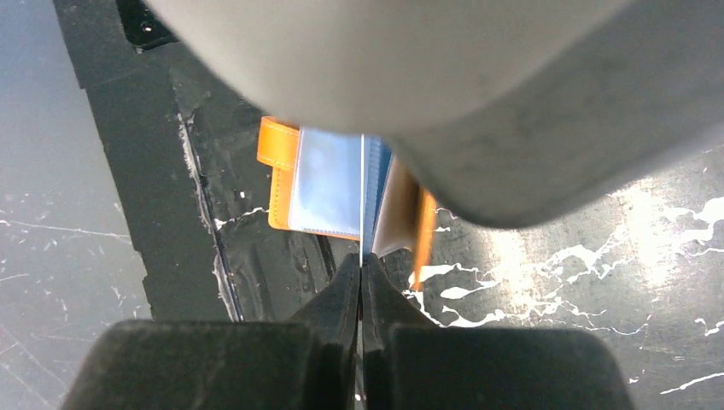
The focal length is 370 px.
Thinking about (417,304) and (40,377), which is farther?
(40,377)

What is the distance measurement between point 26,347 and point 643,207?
394 millimetres

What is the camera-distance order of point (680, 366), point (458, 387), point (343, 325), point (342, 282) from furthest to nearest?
point (680, 366), point (342, 282), point (343, 325), point (458, 387)

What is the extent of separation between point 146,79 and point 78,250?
0.120 m

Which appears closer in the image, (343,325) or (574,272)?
(343,325)

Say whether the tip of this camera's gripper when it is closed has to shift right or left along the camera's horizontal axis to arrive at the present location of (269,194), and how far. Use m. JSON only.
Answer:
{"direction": "left", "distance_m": 0.054}

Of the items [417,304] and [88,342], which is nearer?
[417,304]

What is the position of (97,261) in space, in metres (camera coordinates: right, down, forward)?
(-0.172, 0.034, 0.238)

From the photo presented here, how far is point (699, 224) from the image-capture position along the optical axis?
7.50 inches

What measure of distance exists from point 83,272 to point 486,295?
0.836ft

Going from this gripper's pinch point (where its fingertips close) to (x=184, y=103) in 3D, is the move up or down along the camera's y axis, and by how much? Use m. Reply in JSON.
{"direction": "up", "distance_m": 0.082}

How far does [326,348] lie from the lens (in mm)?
42

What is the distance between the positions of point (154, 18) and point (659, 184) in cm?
29.8

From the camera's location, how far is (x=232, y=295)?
22.8 cm

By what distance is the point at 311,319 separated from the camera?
0.078m

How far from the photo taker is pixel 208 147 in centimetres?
22.4

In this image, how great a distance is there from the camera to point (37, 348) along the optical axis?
250 millimetres

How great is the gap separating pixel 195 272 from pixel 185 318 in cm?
3.0

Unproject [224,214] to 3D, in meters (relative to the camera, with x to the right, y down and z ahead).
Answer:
(-0.084, 0.004, 0.225)

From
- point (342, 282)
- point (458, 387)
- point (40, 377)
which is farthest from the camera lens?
point (40, 377)

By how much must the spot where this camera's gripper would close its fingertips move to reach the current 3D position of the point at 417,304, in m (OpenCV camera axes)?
(0.033, 0.036, 0.064)

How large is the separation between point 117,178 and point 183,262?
0.067m

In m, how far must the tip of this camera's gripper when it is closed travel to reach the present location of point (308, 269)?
0.083

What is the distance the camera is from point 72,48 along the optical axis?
228mm

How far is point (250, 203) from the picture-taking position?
0.224 m

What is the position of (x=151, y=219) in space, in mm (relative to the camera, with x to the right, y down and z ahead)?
(-132, 7, 230)

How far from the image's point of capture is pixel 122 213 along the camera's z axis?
0.232m
